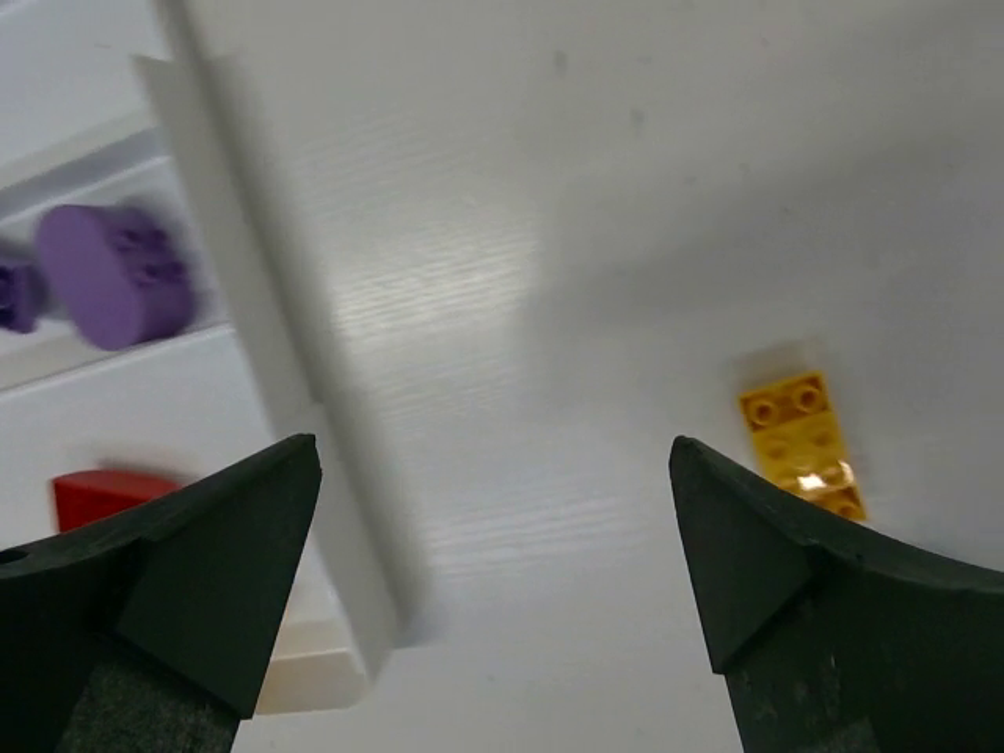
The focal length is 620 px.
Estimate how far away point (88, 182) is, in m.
0.276
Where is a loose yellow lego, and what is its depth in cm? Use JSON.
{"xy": [802, 440], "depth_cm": 23.0}
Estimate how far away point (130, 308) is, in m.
0.251
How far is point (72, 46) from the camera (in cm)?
26.3
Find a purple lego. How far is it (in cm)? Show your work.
Position in the image: (115, 276)
Edge pixels: (93, 205), (139, 342)
Apparent size = √((139 − 93)² + (342 − 205)²) = 145 px
Actual size ≈ 5.8 cm
Distance from the camera = focal length × actual size ÷ apparent size = 620 × 5.8 ÷ 145 = 24.8 cm
